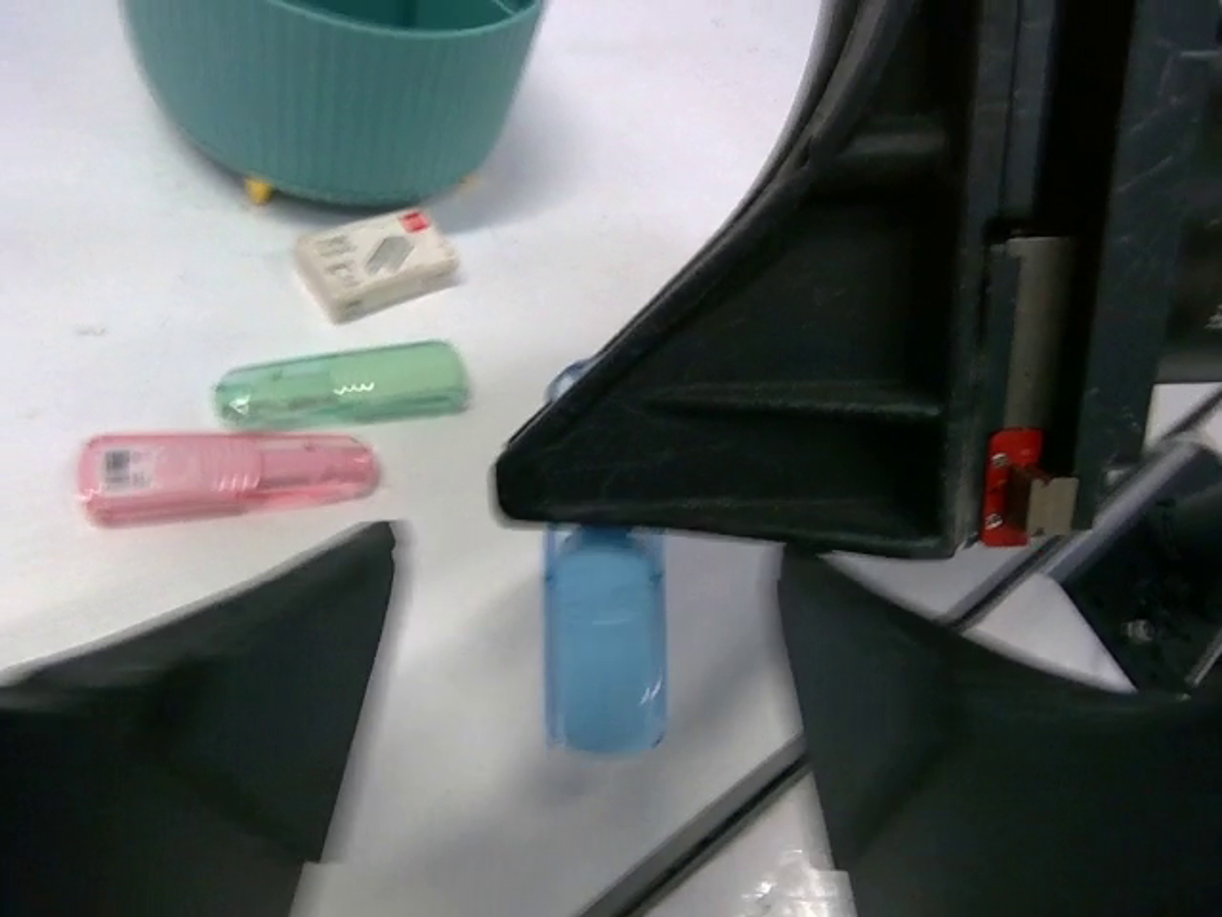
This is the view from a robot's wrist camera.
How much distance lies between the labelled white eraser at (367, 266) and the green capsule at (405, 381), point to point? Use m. Around 0.049 metres, point to point.
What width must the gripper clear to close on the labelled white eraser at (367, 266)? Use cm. The labelled white eraser at (367, 266): about 3.4 centimetres.
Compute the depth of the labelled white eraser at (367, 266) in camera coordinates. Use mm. The camera is 282 millimetres from the labelled white eraser at (367, 266).
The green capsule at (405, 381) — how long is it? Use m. It measures roughly 0.085 metres.
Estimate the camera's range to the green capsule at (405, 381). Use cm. Approximately 27.0 centimetres.
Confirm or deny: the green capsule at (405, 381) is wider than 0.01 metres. yes
